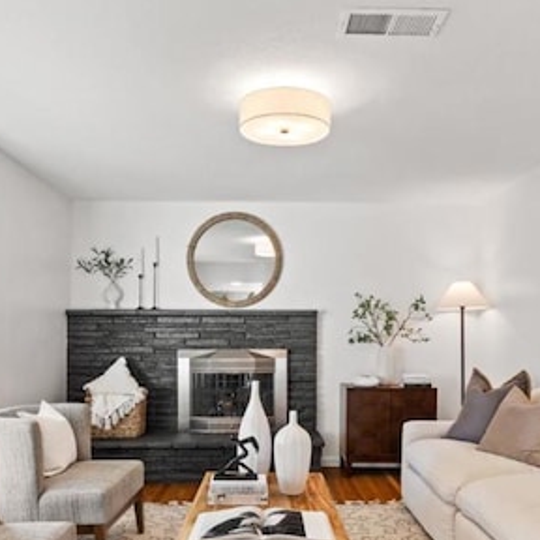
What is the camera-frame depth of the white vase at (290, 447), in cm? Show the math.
Edges: (292, 410), (292, 495)
Actual span parallel to the image plane ≈ 39.1 cm
Span in pixels = 495 - 410 = 85 px
Focal length ≈ 580 px
Distance from the camera = focal length · actual span / span in pixels = 580 · 39.1 / 85 = 266.8 cm
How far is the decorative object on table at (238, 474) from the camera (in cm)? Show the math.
Edges: (238, 438), (238, 503)
Actual span parallel to the image plane ≈ 28.9 cm
Span in pixels = 503 - 438 = 65 px
Distance from the camera = focal length · actual span / span in pixels = 580 · 28.9 / 65 = 257.9 cm
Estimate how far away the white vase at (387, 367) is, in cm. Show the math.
Edges: (389, 345), (389, 385)
Actual span parallel to the image plane ≈ 34.9 cm
Span in pixels = 385 - 345 = 40 px
Distance from the camera = focal length · actual span / span in pixels = 580 · 34.9 / 40 = 506.1 cm
